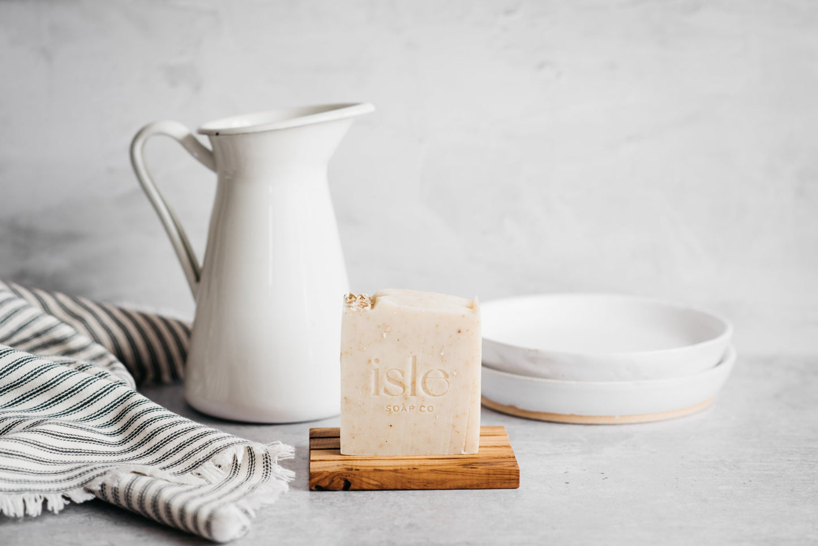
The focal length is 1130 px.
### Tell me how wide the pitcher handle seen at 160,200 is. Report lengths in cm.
For the pitcher handle seen at 160,200, the width is 4.9 centimetres.

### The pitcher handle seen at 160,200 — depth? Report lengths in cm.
The depth of the pitcher handle seen at 160,200 is 77.0 centimetres.

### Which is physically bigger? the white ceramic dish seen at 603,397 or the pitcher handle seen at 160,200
Of the white ceramic dish seen at 603,397 and the pitcher handle seen at 160,200, the object with the longer maximum extent is the white ceramic dish.

